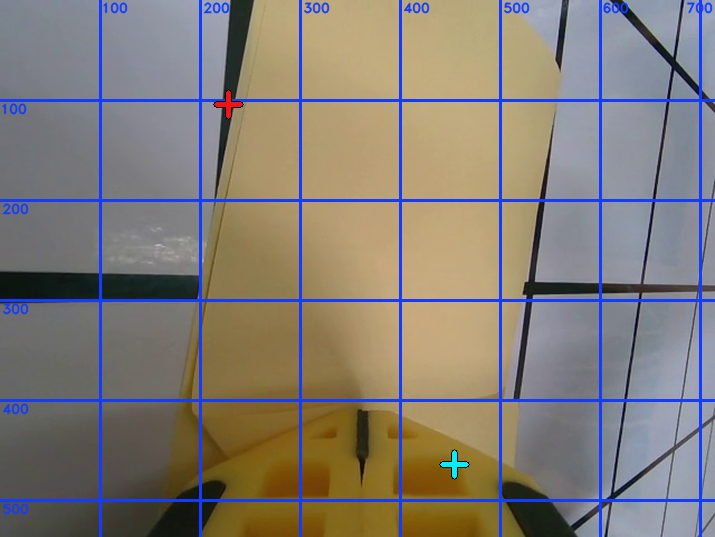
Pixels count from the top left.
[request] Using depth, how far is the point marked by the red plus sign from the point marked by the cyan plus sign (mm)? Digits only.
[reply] 67
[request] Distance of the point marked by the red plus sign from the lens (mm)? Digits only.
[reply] 70
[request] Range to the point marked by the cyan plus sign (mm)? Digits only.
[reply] 69
